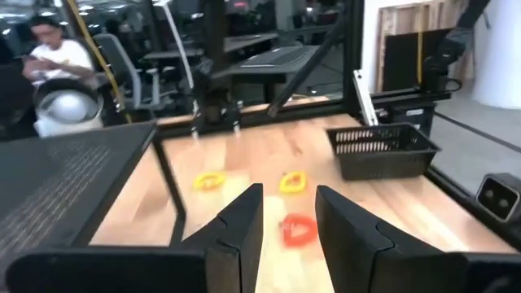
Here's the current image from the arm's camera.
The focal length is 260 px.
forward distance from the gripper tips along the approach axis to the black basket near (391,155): 275 mm
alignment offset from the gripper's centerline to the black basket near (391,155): 185 mm right and 89 mm down
